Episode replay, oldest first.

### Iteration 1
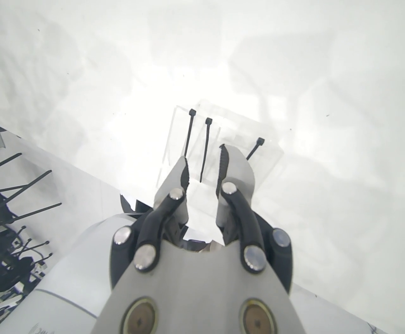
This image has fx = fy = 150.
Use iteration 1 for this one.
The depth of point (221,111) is 14.6 cm.

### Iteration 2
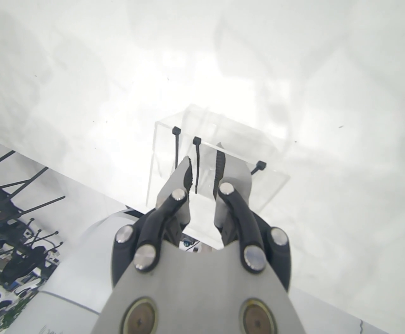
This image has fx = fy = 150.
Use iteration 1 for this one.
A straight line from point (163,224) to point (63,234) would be 364.0 cm long.
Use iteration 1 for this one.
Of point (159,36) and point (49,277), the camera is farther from point (49,277).
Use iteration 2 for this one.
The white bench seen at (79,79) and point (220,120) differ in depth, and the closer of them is point (220,120).
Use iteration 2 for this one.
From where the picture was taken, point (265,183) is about 14.0 cm away.
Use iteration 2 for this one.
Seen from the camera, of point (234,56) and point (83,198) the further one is point (83,198).
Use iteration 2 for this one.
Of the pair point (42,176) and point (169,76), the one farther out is point (42,176).
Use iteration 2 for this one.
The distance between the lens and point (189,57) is 10.6 cm.
